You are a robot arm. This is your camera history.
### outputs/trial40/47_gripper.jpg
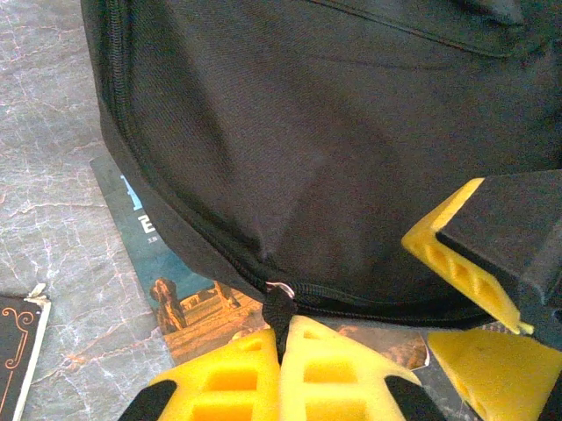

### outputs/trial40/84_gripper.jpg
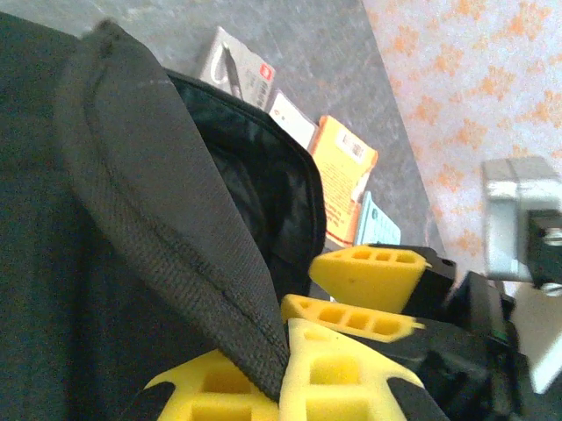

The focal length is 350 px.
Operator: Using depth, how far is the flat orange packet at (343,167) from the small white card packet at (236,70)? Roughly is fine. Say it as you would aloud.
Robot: Eight inches
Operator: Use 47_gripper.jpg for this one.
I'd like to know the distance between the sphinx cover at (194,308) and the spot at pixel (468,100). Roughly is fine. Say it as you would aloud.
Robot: Ten inches
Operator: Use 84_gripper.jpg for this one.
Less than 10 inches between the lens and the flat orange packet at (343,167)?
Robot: No
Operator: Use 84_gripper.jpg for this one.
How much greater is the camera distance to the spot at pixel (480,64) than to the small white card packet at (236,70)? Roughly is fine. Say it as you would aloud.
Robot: Eight inches
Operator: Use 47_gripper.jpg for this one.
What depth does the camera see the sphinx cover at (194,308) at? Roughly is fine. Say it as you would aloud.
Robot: Nine inches
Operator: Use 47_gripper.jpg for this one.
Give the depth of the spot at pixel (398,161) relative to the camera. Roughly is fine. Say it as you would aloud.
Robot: Nine inches
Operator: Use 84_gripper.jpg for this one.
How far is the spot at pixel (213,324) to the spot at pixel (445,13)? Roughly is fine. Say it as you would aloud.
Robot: Twenty-nine inches
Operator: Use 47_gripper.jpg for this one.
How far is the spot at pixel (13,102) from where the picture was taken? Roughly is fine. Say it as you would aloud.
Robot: Nine inches
